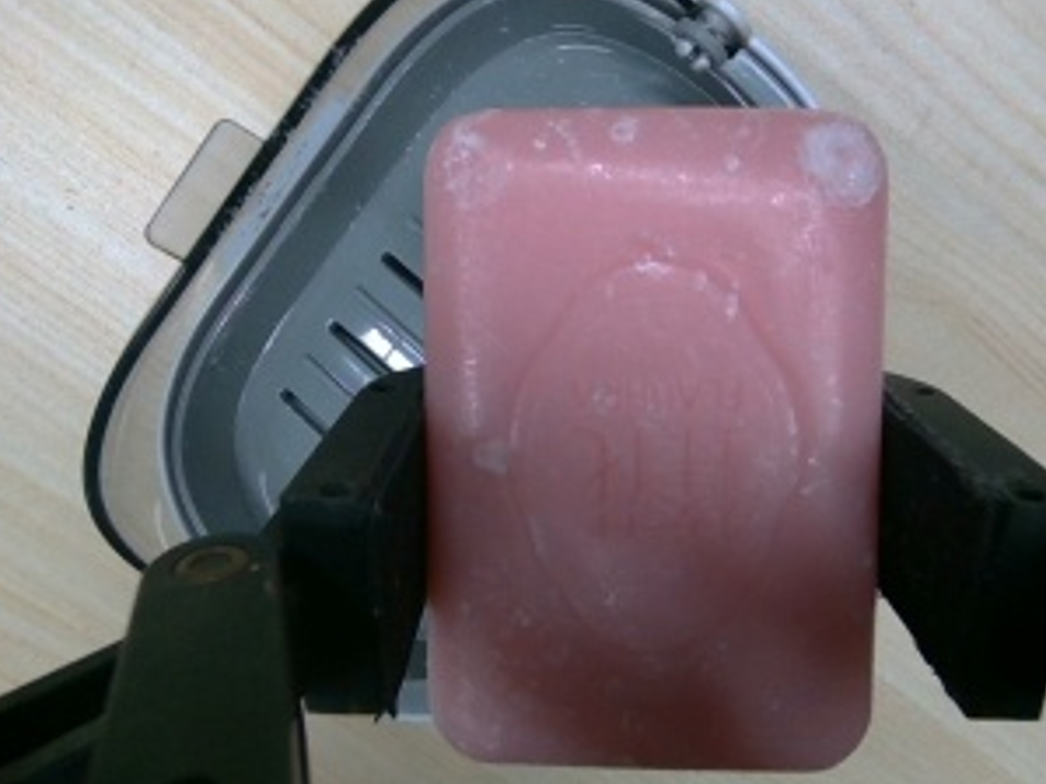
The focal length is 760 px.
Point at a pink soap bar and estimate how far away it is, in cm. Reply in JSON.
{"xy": [655, 239], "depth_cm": 7.9}
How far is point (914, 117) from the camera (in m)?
0.165
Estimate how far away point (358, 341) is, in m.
0.143
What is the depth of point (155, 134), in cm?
16.2
